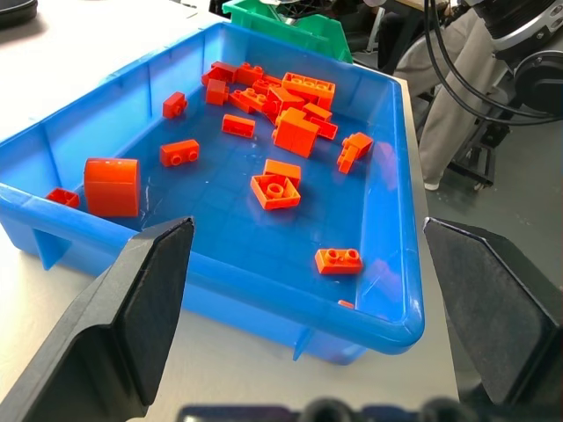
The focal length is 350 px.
range to the point at 134,155 (cm) ... 28.3
less depth (the point at 226,214 vs the point at 272,107) ... point at 226,214
estimated depth of the point at 113,338 (cm) ... 6.0
lens-to-point at 49,278 distance (cm) ... 19.3
